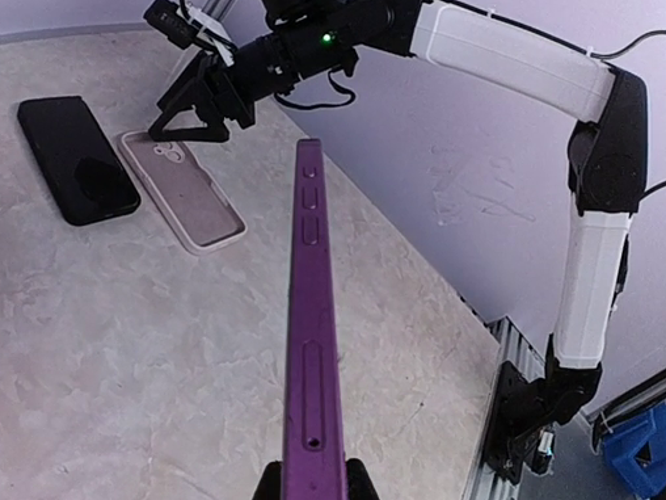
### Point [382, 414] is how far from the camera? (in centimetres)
43.7 centimetres or so.

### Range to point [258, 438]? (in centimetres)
It's roughly 33.5 centimetres from the lens.

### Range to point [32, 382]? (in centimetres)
Looks like 24.6 centimetres.

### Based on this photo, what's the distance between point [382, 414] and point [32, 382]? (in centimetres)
~31.7 centimetres

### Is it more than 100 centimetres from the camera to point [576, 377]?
Nope.

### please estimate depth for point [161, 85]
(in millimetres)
About 526 millimetres from the camera.

